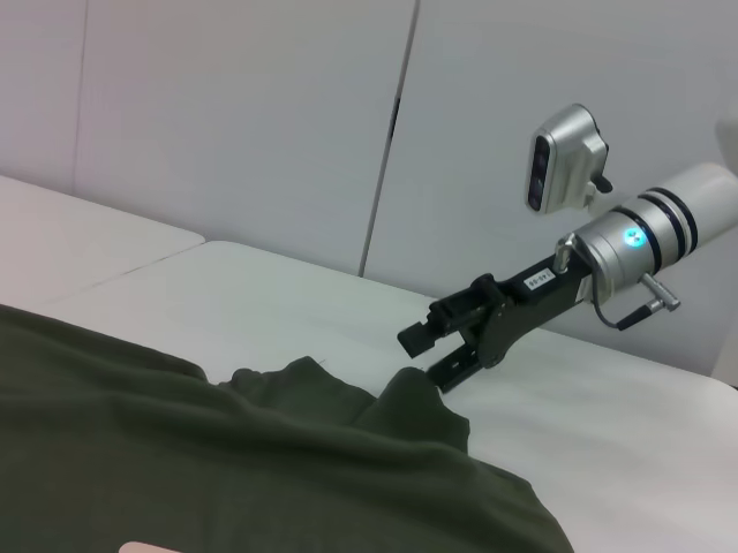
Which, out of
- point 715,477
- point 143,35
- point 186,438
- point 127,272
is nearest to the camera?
point 186,438

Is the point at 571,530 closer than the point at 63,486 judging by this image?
No

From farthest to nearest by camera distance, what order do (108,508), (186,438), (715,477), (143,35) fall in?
(143,35) → (715,477) → (186,438) → (108,508)

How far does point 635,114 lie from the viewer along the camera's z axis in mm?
699

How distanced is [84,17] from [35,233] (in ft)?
0.913

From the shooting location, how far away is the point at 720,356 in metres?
0.735

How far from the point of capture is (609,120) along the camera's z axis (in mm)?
707

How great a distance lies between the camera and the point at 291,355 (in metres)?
0.569

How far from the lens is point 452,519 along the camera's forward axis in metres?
0.391

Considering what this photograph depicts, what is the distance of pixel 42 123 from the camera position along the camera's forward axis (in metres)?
0.878

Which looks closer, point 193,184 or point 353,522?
point 353,522

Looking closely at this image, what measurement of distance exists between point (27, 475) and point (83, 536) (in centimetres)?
5.5

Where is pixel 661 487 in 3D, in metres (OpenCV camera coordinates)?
(0.205, 0.142, 0.486)

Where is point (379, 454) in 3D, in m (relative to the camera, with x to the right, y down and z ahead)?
(0.011, 0.102, 0.414)

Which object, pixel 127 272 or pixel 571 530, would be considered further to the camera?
pixel 127 272

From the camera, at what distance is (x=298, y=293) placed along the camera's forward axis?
0.713 metres

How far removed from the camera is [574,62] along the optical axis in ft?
2.302

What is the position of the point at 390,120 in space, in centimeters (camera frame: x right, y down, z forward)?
(3.1, -17.5, 76.4)

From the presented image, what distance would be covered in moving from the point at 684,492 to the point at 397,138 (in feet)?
1.476

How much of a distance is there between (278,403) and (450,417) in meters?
0.118

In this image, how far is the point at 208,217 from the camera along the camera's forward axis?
851 millimetres

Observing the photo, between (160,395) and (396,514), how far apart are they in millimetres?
161

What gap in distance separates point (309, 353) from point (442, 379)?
0.374 feet
